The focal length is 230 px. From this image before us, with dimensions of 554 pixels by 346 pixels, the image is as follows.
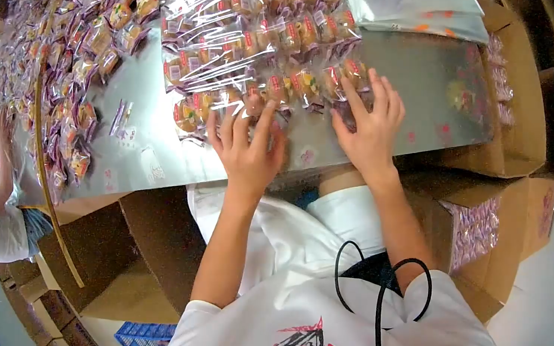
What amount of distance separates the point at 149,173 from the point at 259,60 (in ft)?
1.00

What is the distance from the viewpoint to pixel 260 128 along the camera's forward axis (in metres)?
0.30

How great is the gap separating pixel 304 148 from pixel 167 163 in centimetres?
26.6

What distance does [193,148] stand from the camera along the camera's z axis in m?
0.41

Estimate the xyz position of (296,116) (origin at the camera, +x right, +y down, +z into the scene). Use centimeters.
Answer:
(3.4, -9.8, 38.9)

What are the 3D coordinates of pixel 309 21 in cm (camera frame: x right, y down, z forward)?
(4.9, -24.9, 31.7)

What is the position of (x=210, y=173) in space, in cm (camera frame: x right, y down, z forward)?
(-12.6, 0.2, 42.5)

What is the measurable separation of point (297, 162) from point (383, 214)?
0.573ft

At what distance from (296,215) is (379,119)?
0.27m

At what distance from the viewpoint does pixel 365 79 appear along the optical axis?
1.055 feet

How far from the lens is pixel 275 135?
35.0 centimetres

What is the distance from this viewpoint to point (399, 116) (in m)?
0.31

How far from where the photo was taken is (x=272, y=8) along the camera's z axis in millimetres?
311

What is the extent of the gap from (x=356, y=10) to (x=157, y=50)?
1.351ft

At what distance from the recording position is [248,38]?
31.8 centimetres

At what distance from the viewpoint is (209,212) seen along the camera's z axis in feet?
1.61

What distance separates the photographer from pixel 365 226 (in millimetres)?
458
